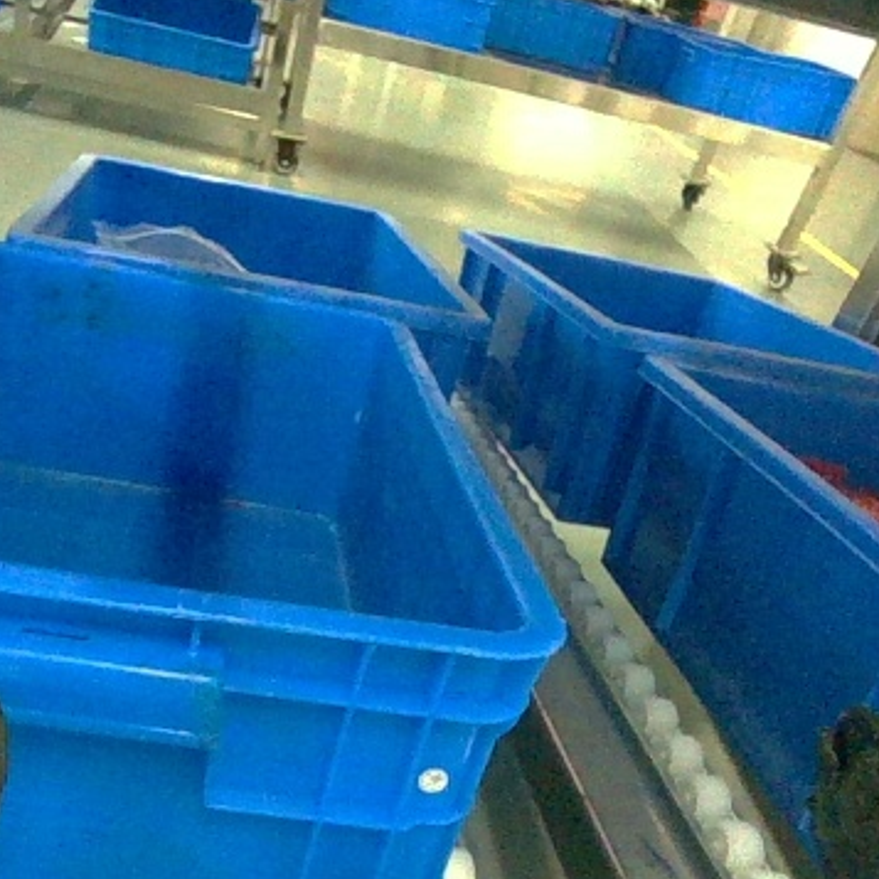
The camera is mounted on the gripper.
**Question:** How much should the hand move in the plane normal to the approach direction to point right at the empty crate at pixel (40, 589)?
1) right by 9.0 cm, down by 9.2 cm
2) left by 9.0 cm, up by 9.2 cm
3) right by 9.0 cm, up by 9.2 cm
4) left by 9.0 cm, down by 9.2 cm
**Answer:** 4) left by 9.0 cm, down by 9.2 cm

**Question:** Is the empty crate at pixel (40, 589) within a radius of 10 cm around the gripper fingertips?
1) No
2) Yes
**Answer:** 1) No

